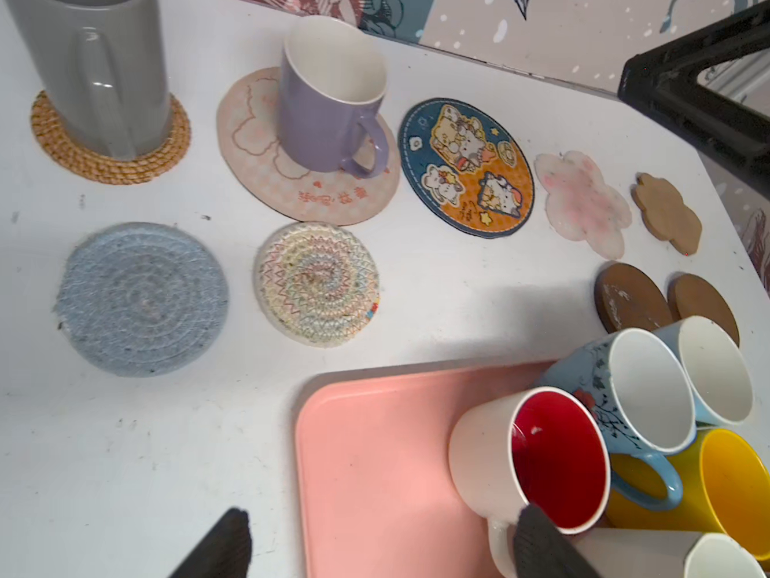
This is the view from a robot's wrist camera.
Scanning the camera image from right to left, does the lavender mug show up later than the gripper?
A) yes
B) no
A)
If the camera were level and pointing due north, would the woven straw coaster at 91,165 be toward the east or west?
A) east
B) west
B)
If this photo were rotated a quarter turn anticlockwise, which part would the yellow cup at 731,502 end up in, bottom or top?
A) bottom
B) top
B)
From the camera's view, which side of the lavender mug, left or right, is nearer to the gripper?
A) right
B) left
A)
